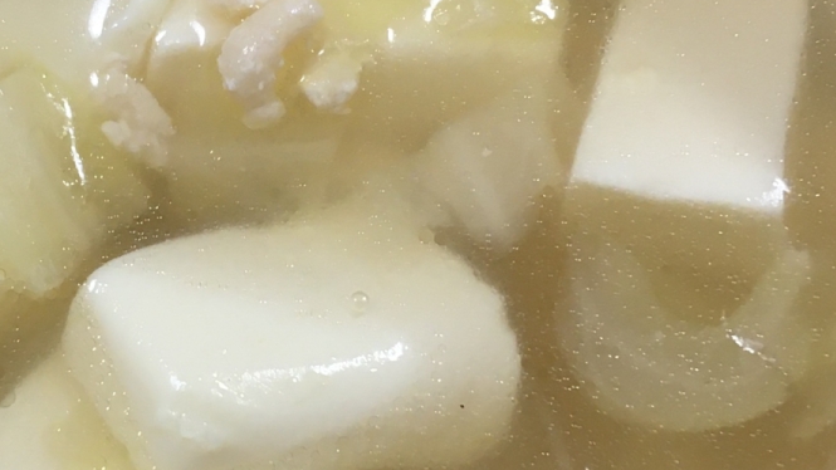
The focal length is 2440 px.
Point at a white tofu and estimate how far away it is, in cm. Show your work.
Position in the image: (294, 353)
Edges: (68, 353), (516, 353)
Span in the image = 516 − 68 = 448 px
True span ≈ 3.0 cm
Distance from the camera = focal length × true span ÷ span in the image = 2440 × 3.0 ÷ 448 = 16.3 cm
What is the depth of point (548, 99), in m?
0.17
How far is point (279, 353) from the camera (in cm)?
16.1
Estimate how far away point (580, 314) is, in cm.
16.9
